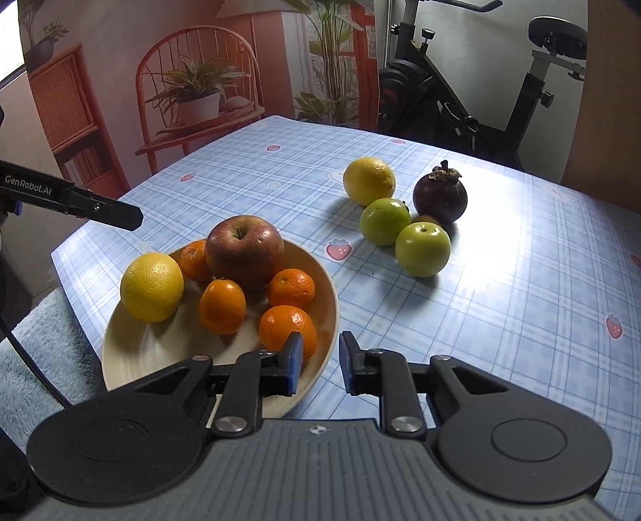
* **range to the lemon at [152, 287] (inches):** 8.2
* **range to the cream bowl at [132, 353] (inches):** 8.0
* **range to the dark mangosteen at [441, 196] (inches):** 10.5
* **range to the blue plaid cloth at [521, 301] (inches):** 8.5
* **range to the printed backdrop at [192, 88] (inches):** 30.0
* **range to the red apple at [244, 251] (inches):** 8.4
